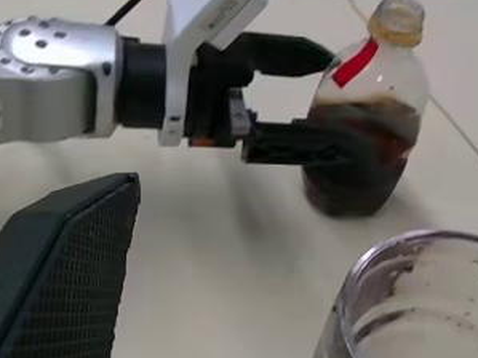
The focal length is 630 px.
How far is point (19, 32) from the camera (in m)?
0.321
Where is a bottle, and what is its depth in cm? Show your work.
Location: (374, 91)
Opposite edges: (318, 89), (418, 122)
Span in the image = sqrt((418 - 318)**2 + (122 - 89)**2) = 105 px
True span ~ 6.4 cm
Distance from the camera = focal length * true span / span in the image = 630 * 6.4 / 105 = 38.4 cm
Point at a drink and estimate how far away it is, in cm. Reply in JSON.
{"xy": [360, 187], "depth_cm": 39.9}
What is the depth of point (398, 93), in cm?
37.1
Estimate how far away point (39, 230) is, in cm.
7.4
